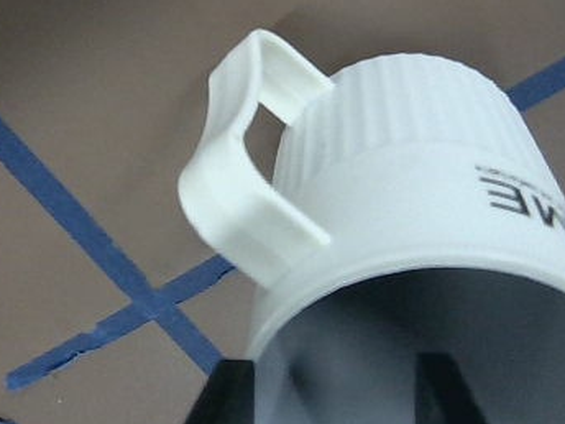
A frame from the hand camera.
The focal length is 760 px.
Input: The handle, left or right of the fingertips, and how much in centimeters? Format: JSON Positive means left.
Output: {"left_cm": 2.0}
Input: Determine, in the wrist camera frame, whether the TCP must shift up or down to point straight at the handle. Format: JSON
Output: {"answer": "up"}
Input: Along the viewing direction, how far away is the handle in centimeters? Format: JSON
Output: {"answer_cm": 15.6}
